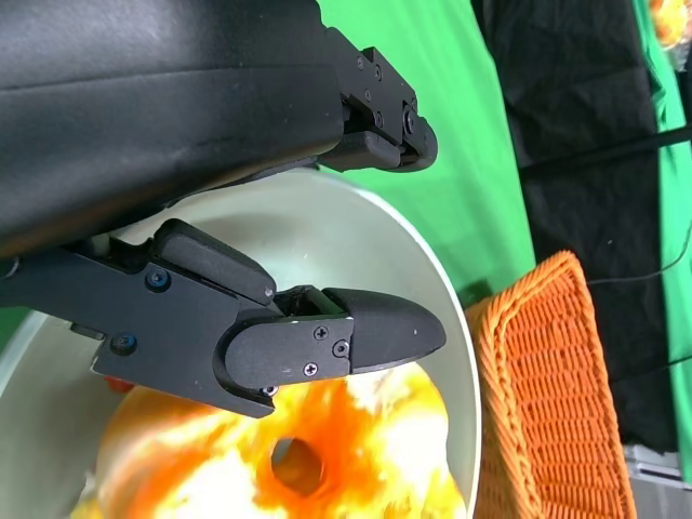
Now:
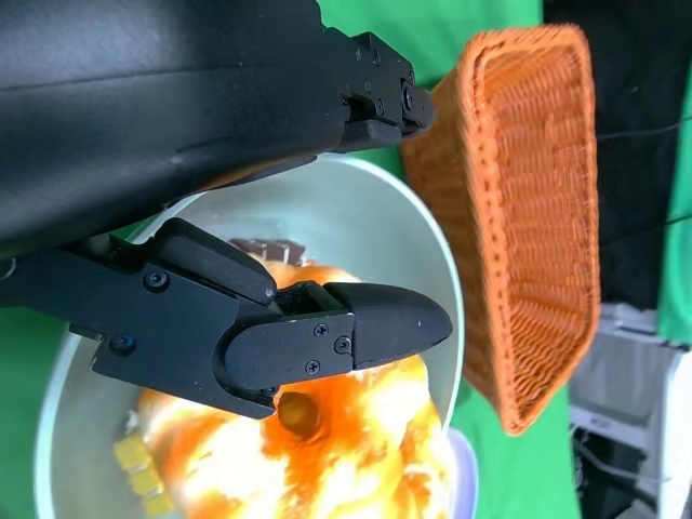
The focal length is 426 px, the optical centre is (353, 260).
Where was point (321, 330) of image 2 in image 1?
moved
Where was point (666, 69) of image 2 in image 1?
[636, 225]
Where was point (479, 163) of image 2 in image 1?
[508, 428]
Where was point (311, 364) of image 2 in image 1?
moved
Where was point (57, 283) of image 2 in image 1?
on the gripper
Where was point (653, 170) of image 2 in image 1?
[643, 313]
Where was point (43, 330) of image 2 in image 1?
out of view
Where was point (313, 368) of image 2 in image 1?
moved
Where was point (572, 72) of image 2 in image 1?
[570, 285]
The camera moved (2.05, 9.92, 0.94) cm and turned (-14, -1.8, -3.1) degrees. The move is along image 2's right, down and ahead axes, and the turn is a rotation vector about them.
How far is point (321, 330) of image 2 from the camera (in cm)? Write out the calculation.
Same point in image 1: it moved, so can't triangulate
Depth by eye ≈ 10.8 cm
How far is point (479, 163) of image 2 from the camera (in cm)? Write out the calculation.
Same point in image 1: (508, 428)
Lens distortion: small
Without the rotation = (508, 428) rotated by (14, 1.8, 3.1) degrees = (507, 325)
Disparity in y = 325 - 163 = 162 px
Pixels from centre = 325 - 260 = 65 px
Depth = (focal length × move down - pixels from centre × move ahead) / disparity = (426 × 9.92 - 65 × 0.94) / 162 = (4225.92 - 61.1) / 162 = 4164.82 / 162 = 25.7 cm
